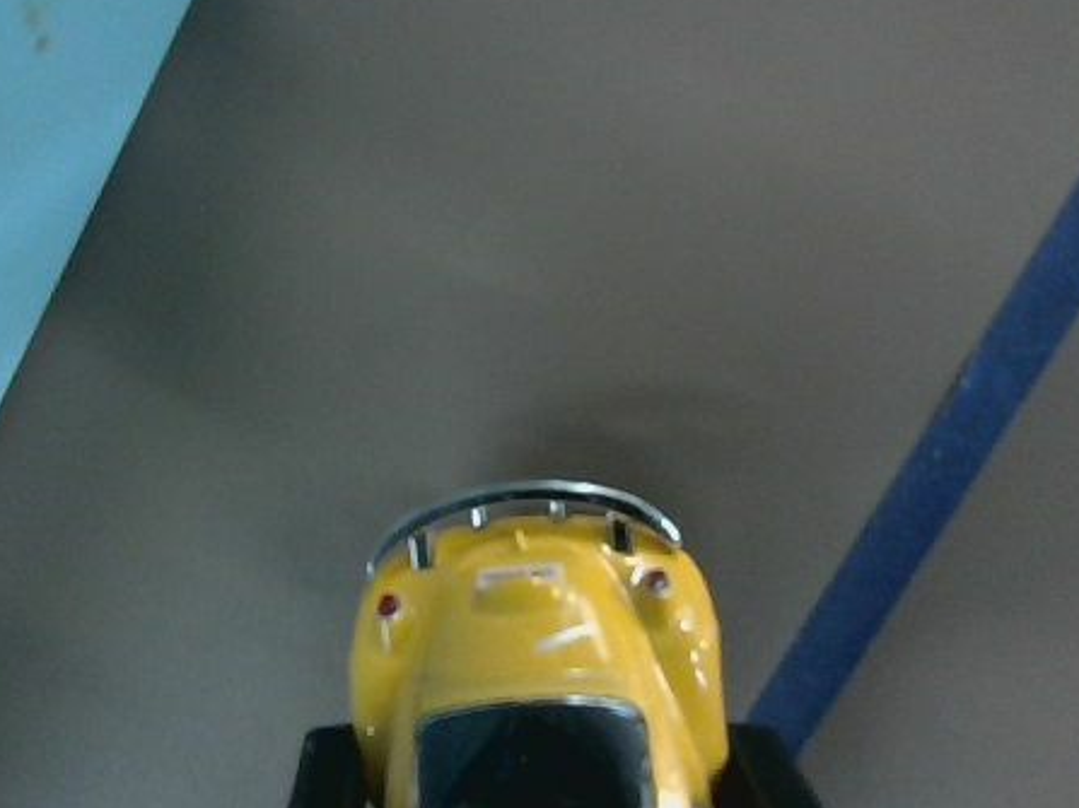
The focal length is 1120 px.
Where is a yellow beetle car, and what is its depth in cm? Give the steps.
Pixel: (534, 659)
Edge pixels: (357, 729), (726, 721)
Size in the image = sqrt((726 - 357)**2 + (729 - 721)**2) = 369 px
Physical size ~ 4.7 cm
Depth = focal length * physical size / size in the image = 1120 * 4.7 / 369 = 14.3 cm
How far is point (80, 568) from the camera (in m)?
0.178
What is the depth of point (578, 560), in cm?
14.1
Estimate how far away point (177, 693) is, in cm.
18.0
